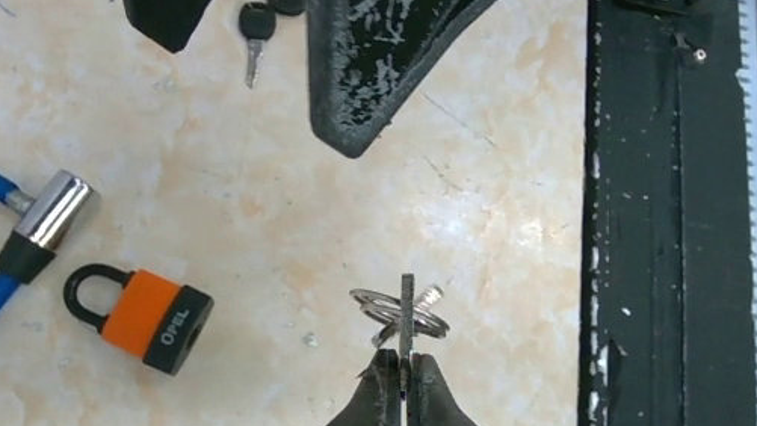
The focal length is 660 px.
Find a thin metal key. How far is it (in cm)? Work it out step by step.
Pixel: (256, 11)
Edge pixels: (257, 2), (257, 71)
Apparent span = 71 - 2 = 69 px
Actual span ~ 4.4 cm
Depth = focal length * actual span / apparent span = 660 * 4.4 / 69 = 42.1 cm
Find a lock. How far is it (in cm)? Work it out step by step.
Pixel: (153, 324)
Edge pixels: (70, 276), (196, 339)
Apparent span = sqrt((196 - 70)**2 + (339 - 276)**2) = 141 px
Actual span ~ 7.6 cm
Depth = focal length * actual span / apparent span = 660 * 7.6 / 141 = 35.6 cm
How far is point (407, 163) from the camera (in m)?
0.404
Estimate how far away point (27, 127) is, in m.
0.359
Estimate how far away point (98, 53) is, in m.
0.376
